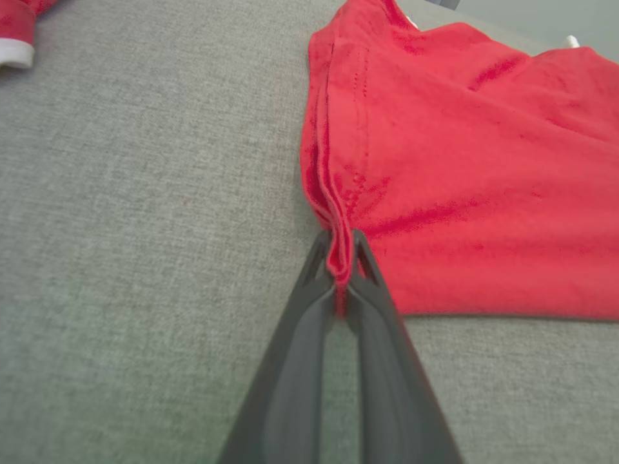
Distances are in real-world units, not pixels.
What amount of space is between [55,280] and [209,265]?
0.139 ft

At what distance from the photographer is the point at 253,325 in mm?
96

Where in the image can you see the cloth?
(498, 193)

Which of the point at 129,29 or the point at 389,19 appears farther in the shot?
the point at 389,19

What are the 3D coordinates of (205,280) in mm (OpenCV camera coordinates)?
(-32, 15, 99)

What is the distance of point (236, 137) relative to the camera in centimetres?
12.8

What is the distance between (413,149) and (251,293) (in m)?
0.095

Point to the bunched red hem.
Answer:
[338,219]

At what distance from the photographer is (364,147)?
0.422 ft

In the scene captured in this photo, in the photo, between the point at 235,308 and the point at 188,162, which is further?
the point at 188,162

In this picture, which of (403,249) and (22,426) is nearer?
(22,426)

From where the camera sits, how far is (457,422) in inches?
3.66

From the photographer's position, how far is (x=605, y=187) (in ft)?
0.492

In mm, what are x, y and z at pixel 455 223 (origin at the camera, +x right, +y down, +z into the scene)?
(60, -4, 126)

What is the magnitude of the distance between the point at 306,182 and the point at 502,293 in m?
0.085

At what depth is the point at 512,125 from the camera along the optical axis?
159 mm

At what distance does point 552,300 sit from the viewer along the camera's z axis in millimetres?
116

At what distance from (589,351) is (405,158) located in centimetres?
10.3

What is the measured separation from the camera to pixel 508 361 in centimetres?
10.3
